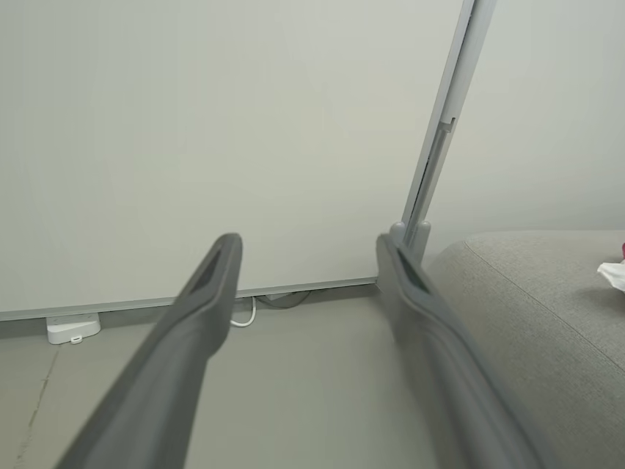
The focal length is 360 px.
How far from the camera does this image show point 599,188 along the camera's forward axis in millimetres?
1074

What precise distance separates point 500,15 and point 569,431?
2.429 ft

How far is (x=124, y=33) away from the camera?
516 mm

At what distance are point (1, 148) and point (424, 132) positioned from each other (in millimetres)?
764

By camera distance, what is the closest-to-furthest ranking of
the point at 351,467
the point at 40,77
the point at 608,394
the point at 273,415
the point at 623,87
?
the point at 608,394 → the point at 40,77 → the point at 351,467 → the point at 273,415 → the point at 623,87

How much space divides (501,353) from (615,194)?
101.6 centimetres

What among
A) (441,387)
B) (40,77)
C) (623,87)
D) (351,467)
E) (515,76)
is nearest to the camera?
(441,387)

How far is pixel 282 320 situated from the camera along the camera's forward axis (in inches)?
33.98

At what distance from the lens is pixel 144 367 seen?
0.065 meters

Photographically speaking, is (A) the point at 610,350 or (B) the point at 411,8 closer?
(A) the point at 610,350

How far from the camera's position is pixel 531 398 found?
43.7 centimetres

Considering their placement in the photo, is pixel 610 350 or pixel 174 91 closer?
pixel 610 350

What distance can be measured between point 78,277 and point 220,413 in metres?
0.364

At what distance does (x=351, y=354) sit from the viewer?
0.800 metres

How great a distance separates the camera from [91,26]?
1.637ft

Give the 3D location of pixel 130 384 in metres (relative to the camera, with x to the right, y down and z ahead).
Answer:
(-0.031, 0.026, 0.063)

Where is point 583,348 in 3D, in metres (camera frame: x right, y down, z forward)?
(0.312, 0.131, 0.401)

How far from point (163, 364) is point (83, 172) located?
0.644m

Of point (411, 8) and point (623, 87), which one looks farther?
point (623, 87)

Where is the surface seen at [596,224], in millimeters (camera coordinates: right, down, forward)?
(958, -31, 1167)

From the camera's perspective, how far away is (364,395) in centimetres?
70.7

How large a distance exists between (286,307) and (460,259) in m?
0.462

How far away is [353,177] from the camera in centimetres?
77.0
